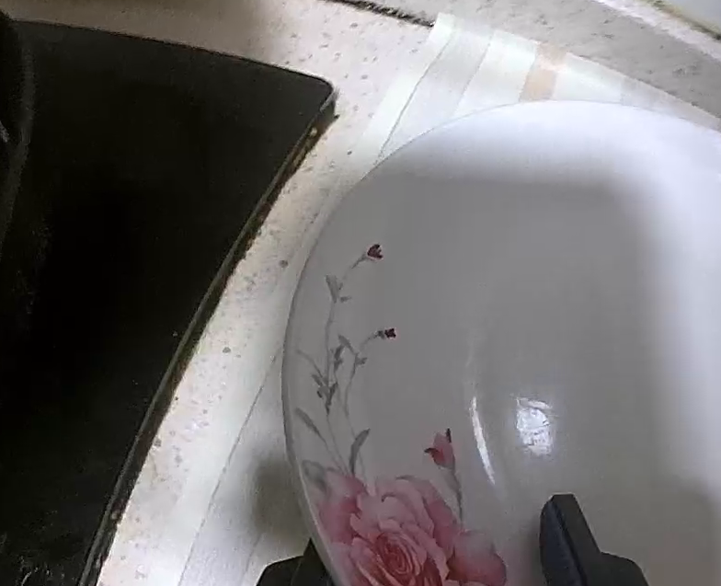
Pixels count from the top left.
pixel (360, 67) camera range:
0.246 m
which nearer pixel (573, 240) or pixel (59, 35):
pixel (573, 240)
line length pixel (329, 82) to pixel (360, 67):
0.020 m
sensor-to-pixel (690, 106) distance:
0.237 m
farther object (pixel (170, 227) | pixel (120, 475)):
pixel (170, 227)
